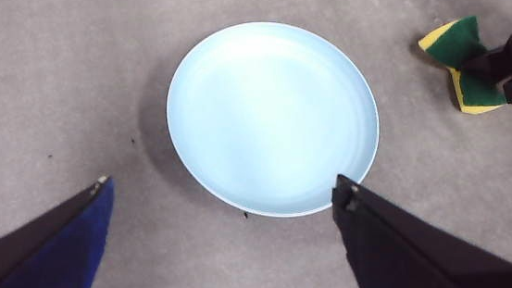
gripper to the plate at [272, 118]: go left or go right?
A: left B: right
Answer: B
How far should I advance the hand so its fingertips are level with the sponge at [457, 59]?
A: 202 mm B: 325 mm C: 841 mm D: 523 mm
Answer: B
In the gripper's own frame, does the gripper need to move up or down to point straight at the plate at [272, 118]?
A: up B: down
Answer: B
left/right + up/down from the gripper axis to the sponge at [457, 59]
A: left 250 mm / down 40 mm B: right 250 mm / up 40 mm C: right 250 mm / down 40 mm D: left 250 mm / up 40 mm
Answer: C
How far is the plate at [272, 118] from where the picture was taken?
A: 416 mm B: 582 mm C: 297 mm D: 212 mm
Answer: A
